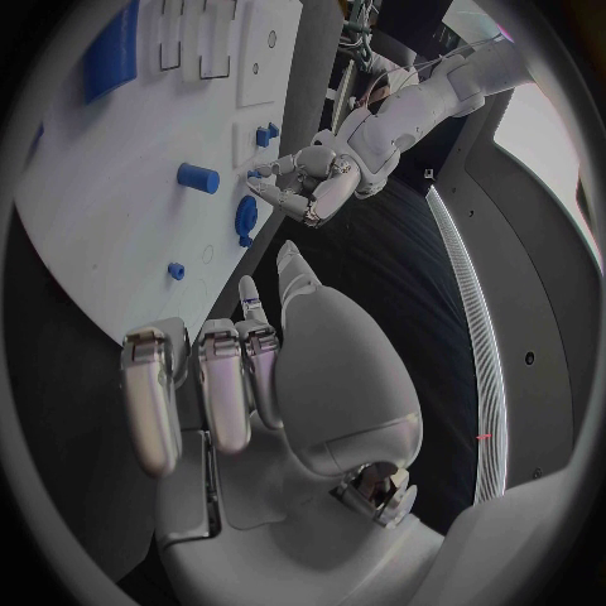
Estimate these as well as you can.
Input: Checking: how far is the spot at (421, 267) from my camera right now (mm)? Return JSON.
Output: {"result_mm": 1229}
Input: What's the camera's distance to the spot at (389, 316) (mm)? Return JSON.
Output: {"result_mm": 890}
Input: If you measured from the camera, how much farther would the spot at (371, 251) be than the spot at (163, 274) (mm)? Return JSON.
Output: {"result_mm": 974}
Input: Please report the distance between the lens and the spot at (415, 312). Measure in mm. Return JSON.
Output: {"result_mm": 959}
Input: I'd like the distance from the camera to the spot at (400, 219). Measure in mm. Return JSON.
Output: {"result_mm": 1558}
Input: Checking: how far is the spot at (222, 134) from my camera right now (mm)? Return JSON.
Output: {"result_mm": 147}
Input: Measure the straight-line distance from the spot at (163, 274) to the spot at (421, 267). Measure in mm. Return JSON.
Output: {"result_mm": 1631}
